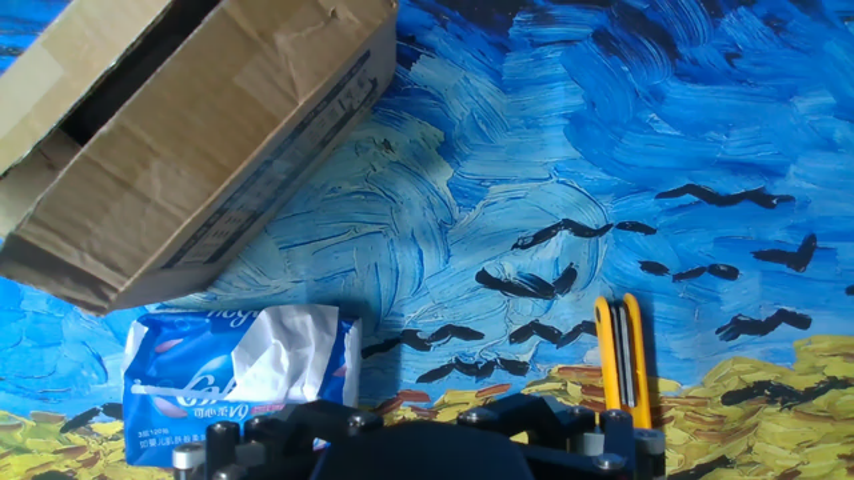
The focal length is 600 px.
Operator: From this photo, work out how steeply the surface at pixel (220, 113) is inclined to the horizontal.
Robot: ~38°
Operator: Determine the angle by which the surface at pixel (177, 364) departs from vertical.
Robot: ~70°
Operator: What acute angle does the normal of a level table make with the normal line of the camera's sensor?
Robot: ~1°
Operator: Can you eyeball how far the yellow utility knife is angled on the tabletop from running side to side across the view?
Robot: ~84°
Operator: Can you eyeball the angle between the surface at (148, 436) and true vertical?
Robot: ~72°
